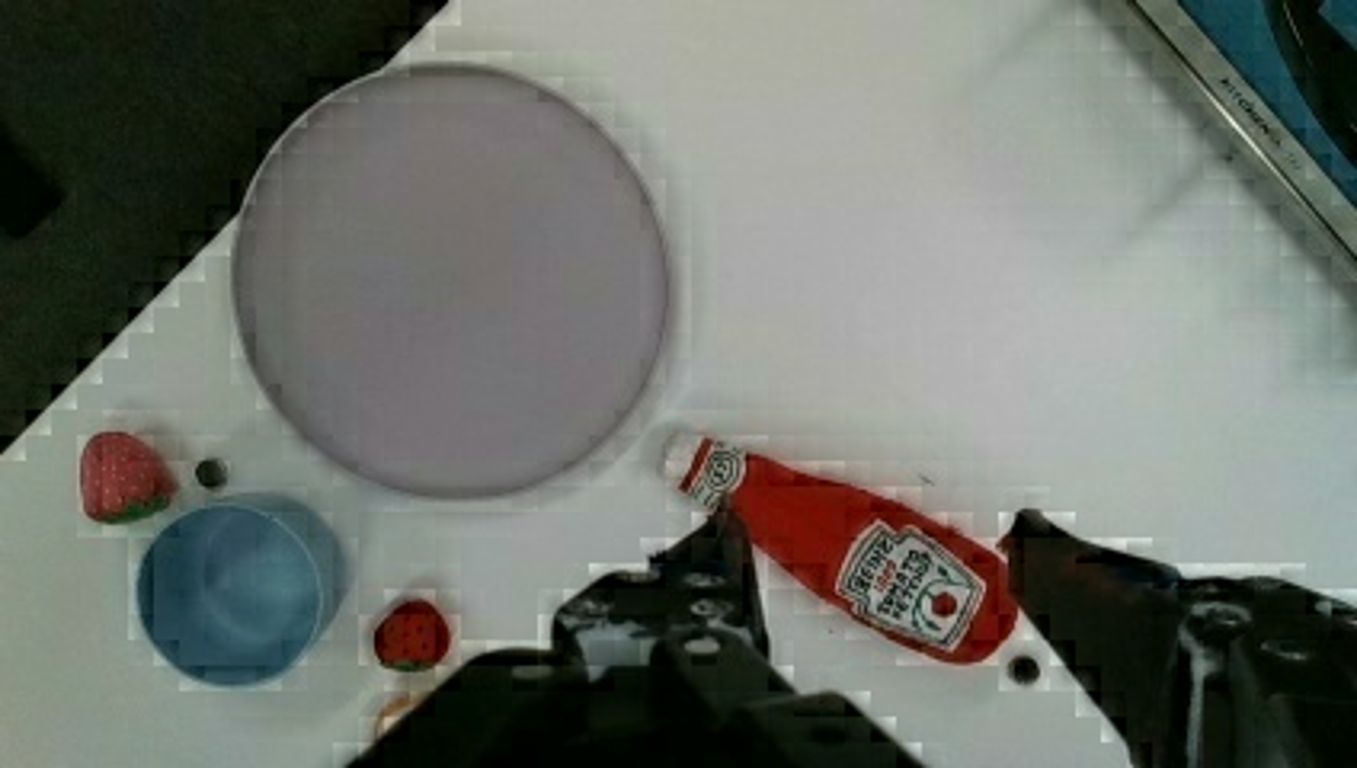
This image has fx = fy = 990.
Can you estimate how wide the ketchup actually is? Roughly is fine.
6 centimetres
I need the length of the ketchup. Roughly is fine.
21 centimetres
